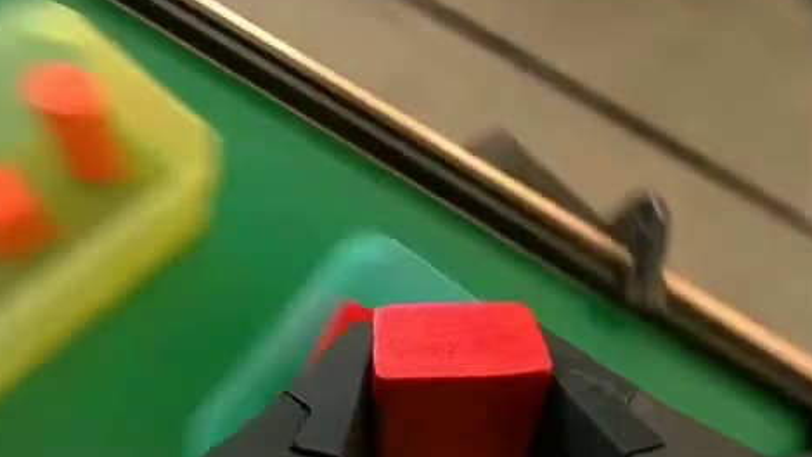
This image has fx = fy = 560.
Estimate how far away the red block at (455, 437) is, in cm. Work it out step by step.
Physical span ≈ 2.4 cm
Endpoints: (378, 437), (532, 437)
Span in the image = 532 - 378 = 154 px
Depth = focal length * physical span / span in the image = 560 * 2.4 / 154 = 8.7 cm
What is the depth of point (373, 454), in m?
0.087
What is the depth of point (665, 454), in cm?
6.0
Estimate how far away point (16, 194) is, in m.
0.278
